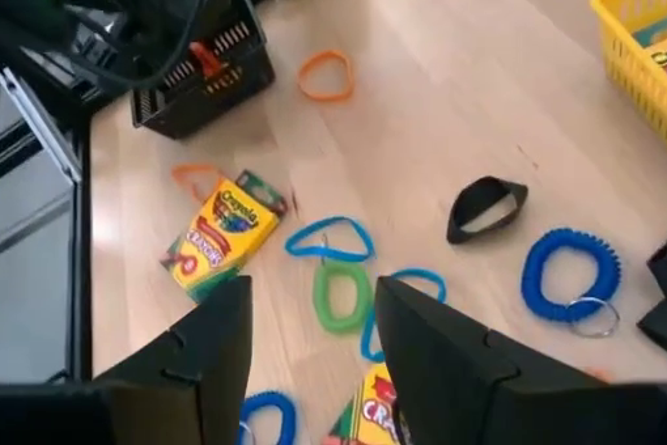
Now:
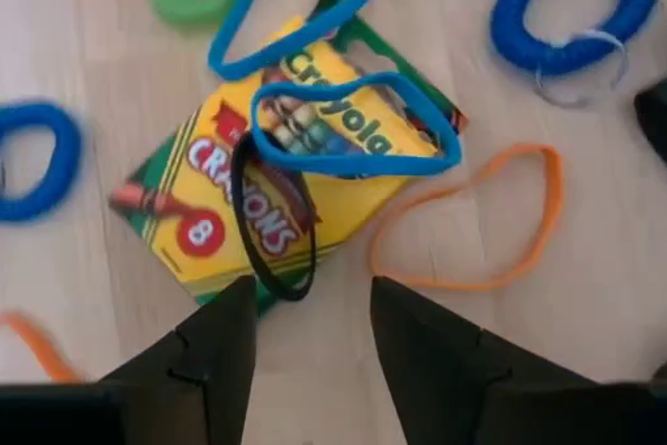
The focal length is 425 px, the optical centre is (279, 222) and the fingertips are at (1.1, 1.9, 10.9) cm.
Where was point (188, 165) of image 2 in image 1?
[365, 419]
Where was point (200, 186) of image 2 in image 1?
[375, 431]
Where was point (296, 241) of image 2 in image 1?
out of view
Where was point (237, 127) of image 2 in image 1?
[388, 390]
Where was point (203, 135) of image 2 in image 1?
[369, 398]
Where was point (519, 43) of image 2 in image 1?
[544, 306]
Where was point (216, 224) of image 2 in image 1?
out of view
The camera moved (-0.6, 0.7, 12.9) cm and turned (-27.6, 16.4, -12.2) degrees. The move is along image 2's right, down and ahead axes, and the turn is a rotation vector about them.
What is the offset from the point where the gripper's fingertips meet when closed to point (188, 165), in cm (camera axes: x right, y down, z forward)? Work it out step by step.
Match in image 1: (365, 419)
Lens distortion: small
Corrected for the turn = (365, 419) rotated by (27.6, -16.4, 12.2) degrees = (220, 201)
Disparity in y = 201 - 165 = 36 px
Pixels from centre = 201 - 222 = -21 px
Depth = (focal length × move down - pixels from centre × move ahead) / disparity = (425 × 0.7 - (-21) × 12.9) / 36 = (297.5 - (-270.9)) / 36 = 568.4 / 36 = 15.8 cm
Right of the camera = (x - centre x) × depth / focal length = (188 - 279) × 15.8 / 425 = -3.4 cm
Down from the camera = (y - centre y) × depth / focal length = (165 - 222) × 15.8 / 425 = -2.1 cm
Offset = (right, down, depth) - fingertips = (-3.4, -2.1, 15.8) - (1.1, 1.9, 10.9) = (-4.5, -4.0, 4.9) cm
Between the fingers? no
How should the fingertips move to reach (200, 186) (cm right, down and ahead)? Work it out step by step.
Match in image 1: (375, 431)
Lens distortion: small
Corrected for the turn = (375, 431) rotated by (27.6, -16.4, 12.2) degrees = (227, 212)
Disparity in x = 227 - 200 = 27 px
Pixels from centre = 227 - 279 = -52 px
Depth = (focal length × move right - pixels from centre × move ahead) / disparity = (425 × (-0.6) - (-52) × 12.9) / 27 = (-255 - (-670.8)) / 27 = 415.8 / 27 = 15.4 cm
Right of the camera = (x - centre x) × depth / focal length = (200 - 279) × 15.4 / 425 = -2.9 cm
Down from the camera = (y - centre y) × depth / focal length = (186 - 222) × 15.4 / 425 = -1.3 cm
Offset = (right, down, depth) - fingertips = (-2.9, -1.3, 15.4) - (1.1, 1.9, 10.9) = (-4.0, -3.2, 4.5) cm
Between the fingers? no
